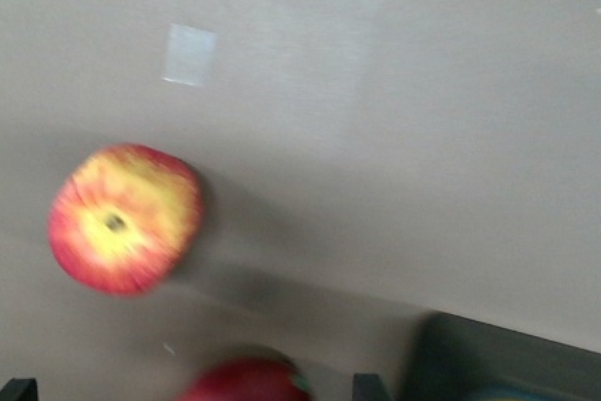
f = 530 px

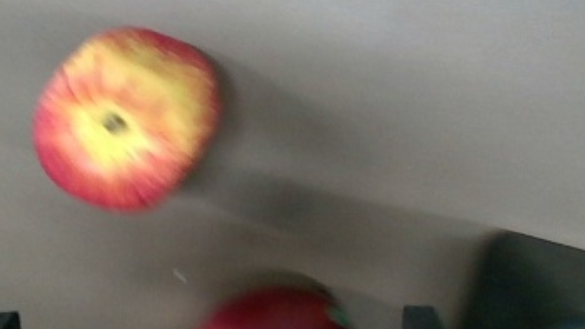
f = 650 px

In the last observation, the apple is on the left.
